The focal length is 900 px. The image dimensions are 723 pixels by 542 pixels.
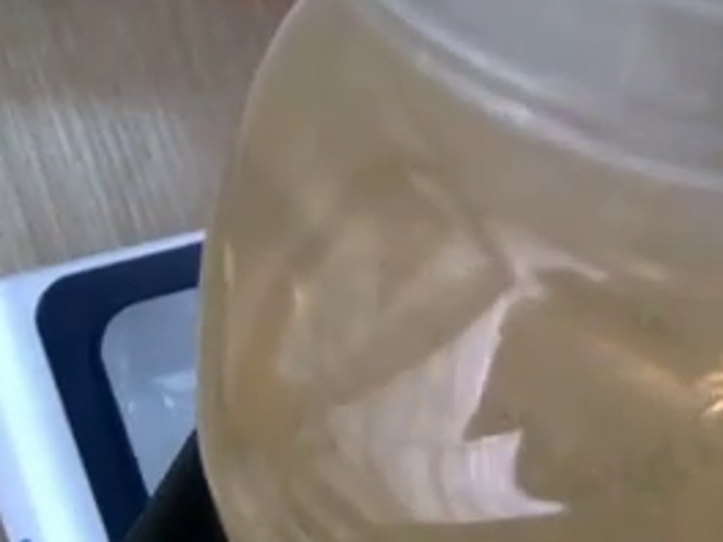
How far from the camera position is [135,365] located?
0.750 feet

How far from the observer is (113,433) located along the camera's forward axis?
0.22 metres

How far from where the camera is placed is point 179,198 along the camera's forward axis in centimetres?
31.1

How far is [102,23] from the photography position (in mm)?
318

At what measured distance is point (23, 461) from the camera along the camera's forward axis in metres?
0.22

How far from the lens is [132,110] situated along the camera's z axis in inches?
12.35

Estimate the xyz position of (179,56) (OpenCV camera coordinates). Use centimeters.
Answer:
(-6.1, -7.4, 32.8)

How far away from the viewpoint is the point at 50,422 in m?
0.22

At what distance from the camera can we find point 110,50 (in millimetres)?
317

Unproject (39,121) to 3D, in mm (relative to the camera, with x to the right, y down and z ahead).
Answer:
(-98, -46, 299)

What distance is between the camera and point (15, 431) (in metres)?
0.22
